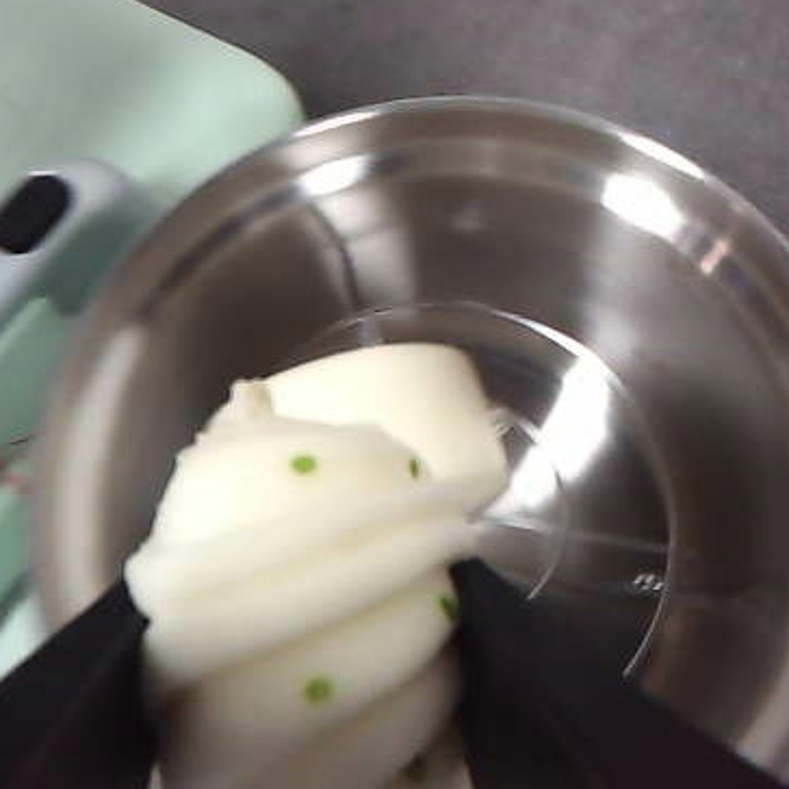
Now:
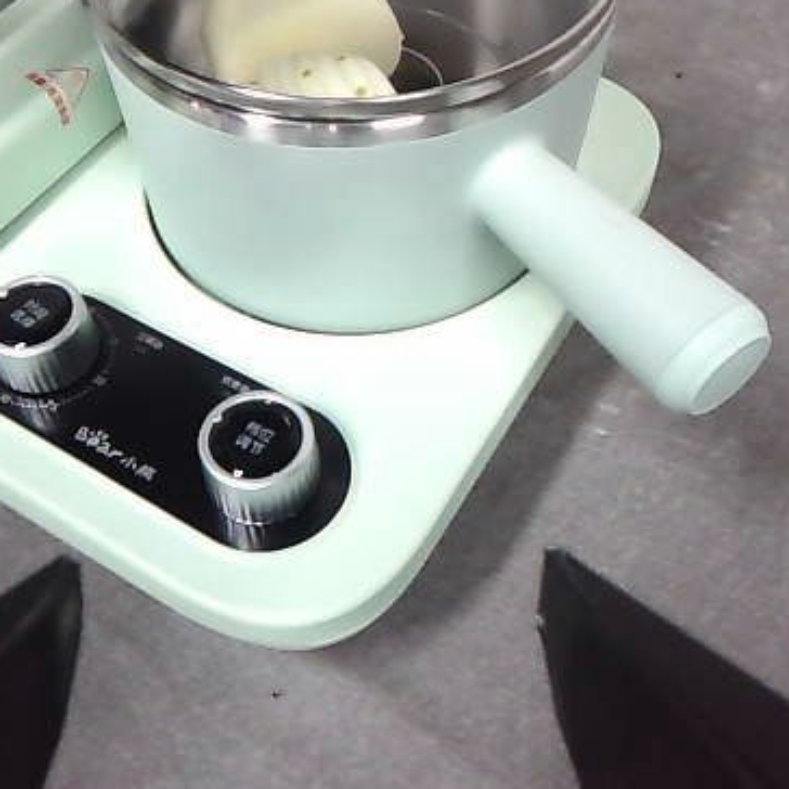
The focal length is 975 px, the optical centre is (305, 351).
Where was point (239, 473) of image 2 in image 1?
out of view
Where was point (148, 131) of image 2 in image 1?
hidden
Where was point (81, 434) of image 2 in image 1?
out of view
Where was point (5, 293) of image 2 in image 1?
out of view
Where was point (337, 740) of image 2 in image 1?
out of view
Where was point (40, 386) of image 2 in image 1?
out of view
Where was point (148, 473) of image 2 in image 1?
out of view
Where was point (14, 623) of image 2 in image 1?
on the gripper
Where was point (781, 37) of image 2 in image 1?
out of view
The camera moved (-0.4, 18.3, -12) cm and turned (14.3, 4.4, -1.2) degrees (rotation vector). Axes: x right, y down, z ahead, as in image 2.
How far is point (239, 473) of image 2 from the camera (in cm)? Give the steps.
Match in image 1: out of view, so can't triangulate
Depth by eye ≈ 26.4 cm
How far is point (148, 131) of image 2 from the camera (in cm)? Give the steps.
Match in image 1: hidden, so can't triangulate
Depth by eye ≈ 28.1 cm
